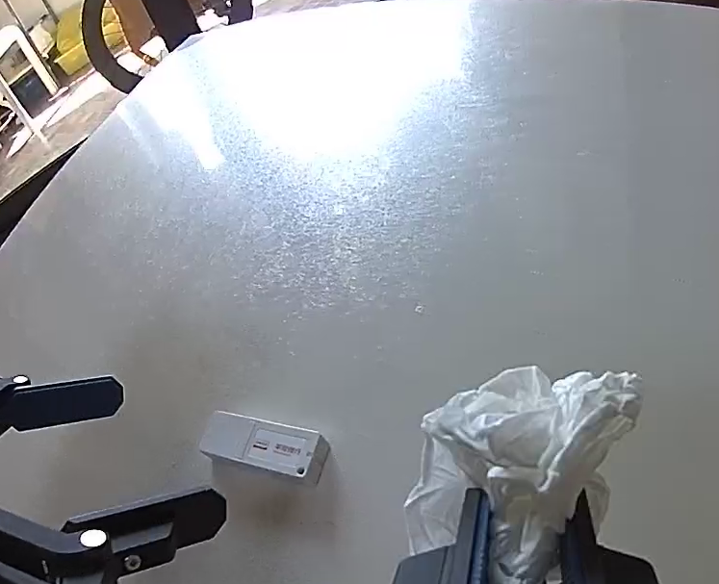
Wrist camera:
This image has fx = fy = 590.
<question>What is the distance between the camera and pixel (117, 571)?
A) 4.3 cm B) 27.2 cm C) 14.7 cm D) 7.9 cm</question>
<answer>C</answer>
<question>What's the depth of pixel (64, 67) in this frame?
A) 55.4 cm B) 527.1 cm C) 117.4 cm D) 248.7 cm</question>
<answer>D</answer>
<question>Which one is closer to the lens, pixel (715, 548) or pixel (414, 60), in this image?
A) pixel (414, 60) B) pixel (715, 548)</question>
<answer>B</answer>
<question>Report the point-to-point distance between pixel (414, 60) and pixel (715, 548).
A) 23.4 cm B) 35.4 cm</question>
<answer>B</answer>
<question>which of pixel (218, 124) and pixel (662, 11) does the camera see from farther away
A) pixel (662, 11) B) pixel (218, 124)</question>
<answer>B</answer>
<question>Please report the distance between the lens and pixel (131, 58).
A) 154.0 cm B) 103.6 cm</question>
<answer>A</answer>
